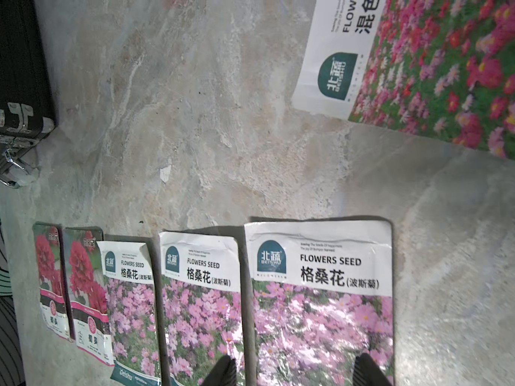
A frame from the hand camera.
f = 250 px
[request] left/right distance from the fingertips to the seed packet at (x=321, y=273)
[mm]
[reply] right by 22
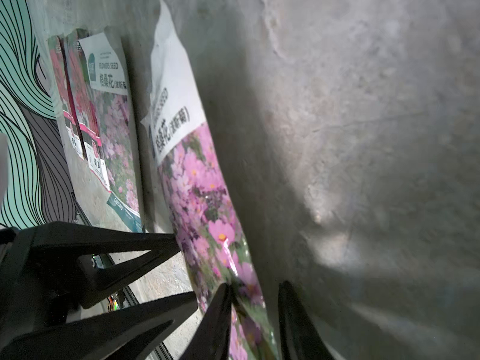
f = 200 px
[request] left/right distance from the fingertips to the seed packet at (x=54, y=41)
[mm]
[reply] left by 291
